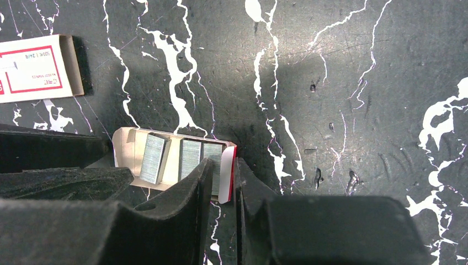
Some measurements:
[INFO] the box at (x=40, y=70) left/right of gripper: left
[INFO] forward distance from the jaw tips along the approach axis to the box at (x=40, y=70): 5 cm
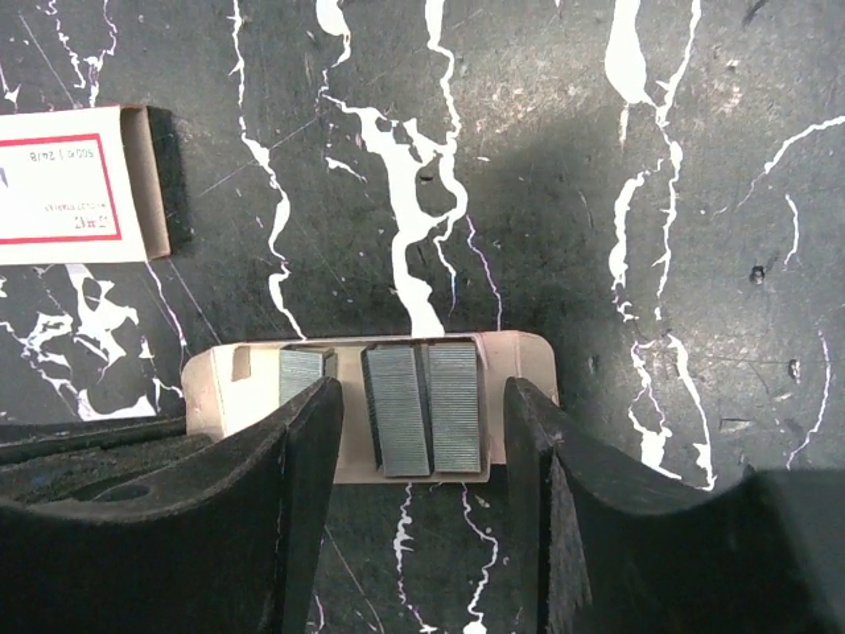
[INFO] the box at (x=31, y=185) left/right of gripper: left
[INFO] forward distance from the jaw tips along the approach axis to the box at (x=31, y=185): 4 cm
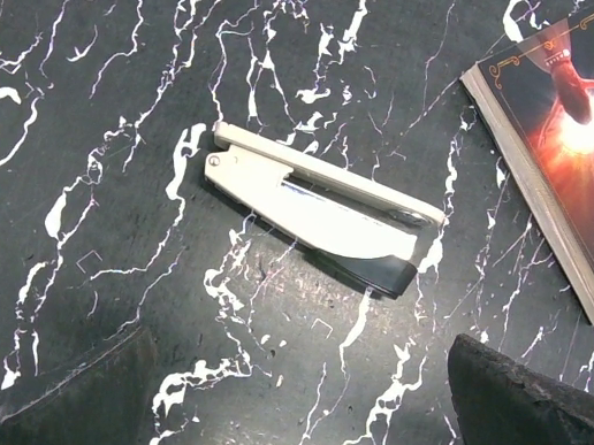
[INFO] the book at (x=563, y=91) left/right of gripper: right
[INFO] forward distance from the jaw tips along the approach axis to the book at (x=563, y=91): 25 cm
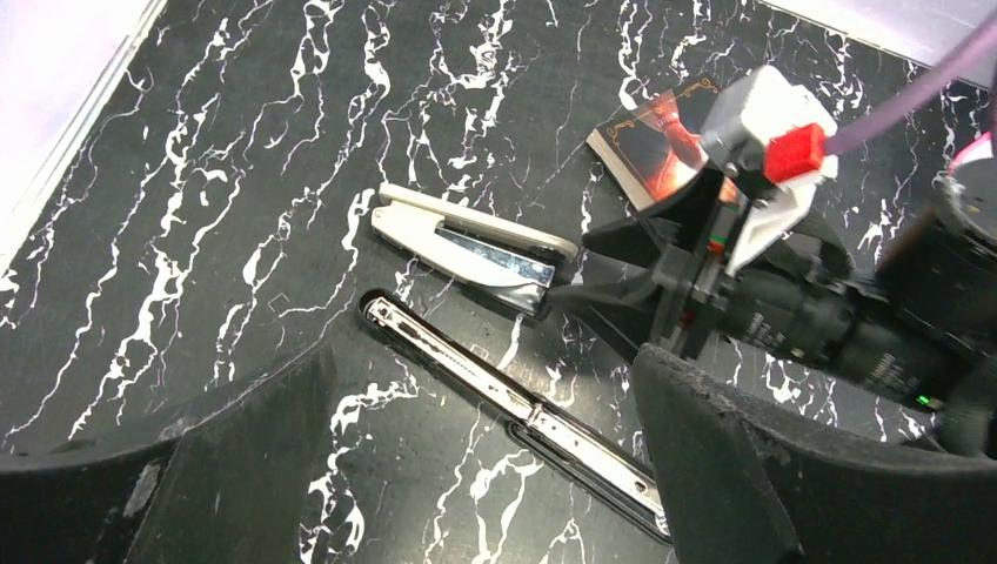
[INFO] the book at (x=646, y=143) left/right of gripper: right
[INFO] forward distance from the jaw tips along the approach axis to the book at (x=646, y=143): 29 cm
